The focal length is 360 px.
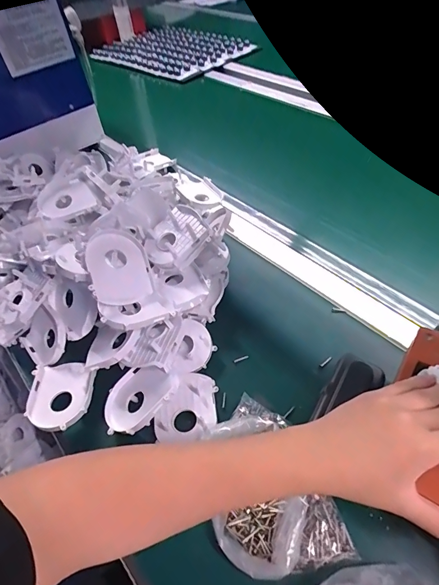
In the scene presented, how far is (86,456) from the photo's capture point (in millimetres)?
284

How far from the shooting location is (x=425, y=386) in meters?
0.298

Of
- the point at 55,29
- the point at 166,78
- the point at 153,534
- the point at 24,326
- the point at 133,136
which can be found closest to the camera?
the point at 153,534

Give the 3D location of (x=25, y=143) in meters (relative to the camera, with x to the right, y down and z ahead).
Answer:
(-0.330, -0.254, 0.614)

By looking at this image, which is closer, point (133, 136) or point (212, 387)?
point (212, 387)

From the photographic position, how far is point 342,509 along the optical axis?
313 mm

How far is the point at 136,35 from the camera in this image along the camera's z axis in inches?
45.11

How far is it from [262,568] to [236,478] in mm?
80

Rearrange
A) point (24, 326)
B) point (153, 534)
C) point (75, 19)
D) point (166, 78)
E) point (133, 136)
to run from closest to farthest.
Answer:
point (153, 534) → point (24, 326) → point (75, 19) → point (166, 78) → point (133, 136)

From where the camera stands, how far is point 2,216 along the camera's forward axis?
590mm

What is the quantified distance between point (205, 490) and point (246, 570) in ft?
0.253

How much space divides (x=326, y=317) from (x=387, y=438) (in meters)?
0.212

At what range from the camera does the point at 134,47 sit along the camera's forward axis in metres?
1.089

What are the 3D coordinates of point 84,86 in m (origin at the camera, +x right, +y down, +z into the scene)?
(-0.260, -0.394, 0.693)

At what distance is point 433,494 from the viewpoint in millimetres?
256

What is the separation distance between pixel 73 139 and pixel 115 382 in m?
0.513

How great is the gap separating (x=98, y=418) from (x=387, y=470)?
0.288 m

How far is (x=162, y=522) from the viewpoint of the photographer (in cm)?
27.0

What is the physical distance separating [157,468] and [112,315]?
0.166 metres

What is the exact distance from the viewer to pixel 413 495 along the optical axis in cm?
24.5

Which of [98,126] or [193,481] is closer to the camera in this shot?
[193,481]

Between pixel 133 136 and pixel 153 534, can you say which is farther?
pixel 133 136

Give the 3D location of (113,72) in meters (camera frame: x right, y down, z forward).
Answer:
(-0.326, -0.678, 1.116)
